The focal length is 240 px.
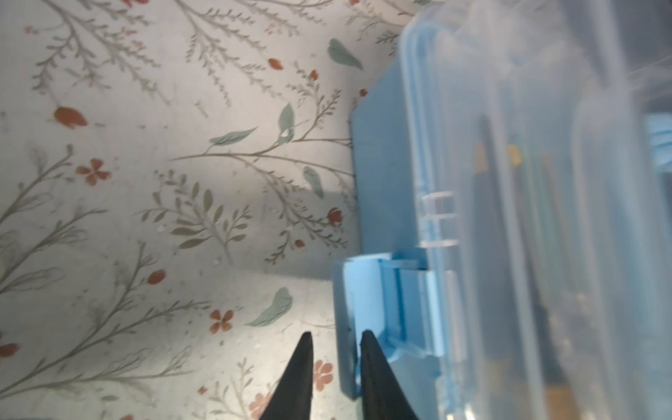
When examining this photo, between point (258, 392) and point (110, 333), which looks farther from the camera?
point (258, 392)

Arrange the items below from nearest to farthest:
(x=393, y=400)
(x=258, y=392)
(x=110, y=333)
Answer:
1. (x=393, y=400)
2. (x=110, y=333)
3. (x=258, y=392)

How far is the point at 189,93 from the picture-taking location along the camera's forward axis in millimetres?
136

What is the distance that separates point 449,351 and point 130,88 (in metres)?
0.194

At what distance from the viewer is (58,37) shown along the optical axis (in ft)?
0.378

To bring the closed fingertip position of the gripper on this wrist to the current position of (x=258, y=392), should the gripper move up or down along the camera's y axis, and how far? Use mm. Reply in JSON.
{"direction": "down", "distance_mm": 44}

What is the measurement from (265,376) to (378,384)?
9.4cm

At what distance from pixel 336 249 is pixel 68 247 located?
0.134 metres

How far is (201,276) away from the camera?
0.127 meters

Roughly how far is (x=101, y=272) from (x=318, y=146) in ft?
0.434

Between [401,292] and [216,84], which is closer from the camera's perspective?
[401,292]

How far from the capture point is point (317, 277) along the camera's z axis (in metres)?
0.154

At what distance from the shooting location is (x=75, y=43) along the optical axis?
0.118 meters

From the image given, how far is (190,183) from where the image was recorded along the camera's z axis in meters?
0.131

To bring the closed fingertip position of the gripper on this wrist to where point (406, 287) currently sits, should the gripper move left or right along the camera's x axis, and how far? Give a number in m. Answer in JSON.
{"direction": "right", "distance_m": 0.033}

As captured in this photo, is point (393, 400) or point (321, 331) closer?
point (393, 400)

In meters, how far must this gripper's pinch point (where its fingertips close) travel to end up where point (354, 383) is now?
0.017

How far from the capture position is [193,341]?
122mm

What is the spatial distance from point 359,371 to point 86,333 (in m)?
0.123

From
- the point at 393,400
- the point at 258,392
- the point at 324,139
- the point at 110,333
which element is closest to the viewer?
the point at 393,400

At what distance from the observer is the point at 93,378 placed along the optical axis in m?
0.106

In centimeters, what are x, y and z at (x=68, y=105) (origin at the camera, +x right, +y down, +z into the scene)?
(-12.9, -4.7, 11.4)

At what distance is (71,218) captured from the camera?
0.358 feet

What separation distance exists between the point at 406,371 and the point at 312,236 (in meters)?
0.086

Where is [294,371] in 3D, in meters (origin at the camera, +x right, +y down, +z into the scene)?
(-0.013, 0.046, 0.072)

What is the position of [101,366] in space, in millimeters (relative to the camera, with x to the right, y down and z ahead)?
(-107, 66, 107)

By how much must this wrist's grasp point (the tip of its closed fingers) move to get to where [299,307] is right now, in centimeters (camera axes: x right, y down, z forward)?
(-2.2, 0.5, 5.3)
